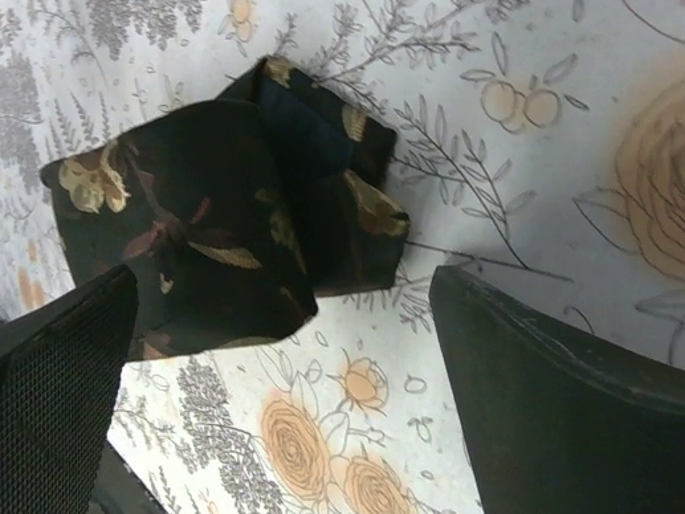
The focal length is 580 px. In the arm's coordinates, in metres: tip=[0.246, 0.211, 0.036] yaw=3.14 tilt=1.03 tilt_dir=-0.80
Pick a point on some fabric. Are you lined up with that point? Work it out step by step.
Fabric: pixel (180, 203)
Where the gripper would land if lowered straight down: (296, 274)
Gap right in the image ≈ -0.020 m
Gap up in the image ≈ 0.019 m
Image right, in the arm's axes = (cos(yaw), sin(yaw)) = (cos(3.14), sin(3.14)) = (-1.000, 0.002)
Image up, in the arm's axes = (-sin(yaw), cos(yaw)) = (-0.002, -1.000)
Move = gap right * image right + gap up * image up = -0.020 * (-1.000, 0.002) + 0.019 * (-0.002, -1.000) = (0.020, -0.019) m
New position = tip + move = (0.246, 0.211) + (0.020, -0.019) = (0.266, 0.192) m
Length of the move = sqrt(0.020^2 + (-0.019)^2) = 0.028 m
Lined up (within 0.02 m)? 0.028 >= 0.02, so no
